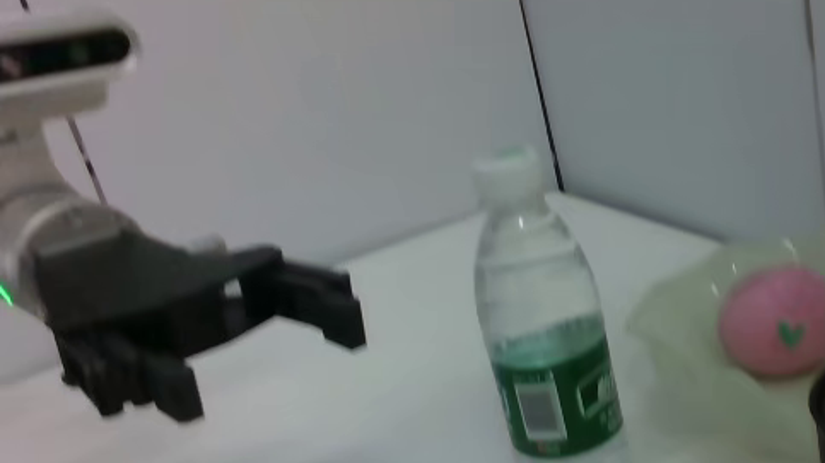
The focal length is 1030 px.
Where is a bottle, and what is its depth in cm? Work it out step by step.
Pixel: (547, 354)
Endpoints: (484, 339), (601, 315)
Apparent size = √((601 - 484)² + (339 - 315)²) = 119 px
True size ≈ 5.8 cm
Distance = focal length × true size / apparent size = 1030 × 5.8 / 119 = 50.2 cm
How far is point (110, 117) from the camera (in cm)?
84.0
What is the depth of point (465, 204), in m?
1.015
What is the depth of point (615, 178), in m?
0.954
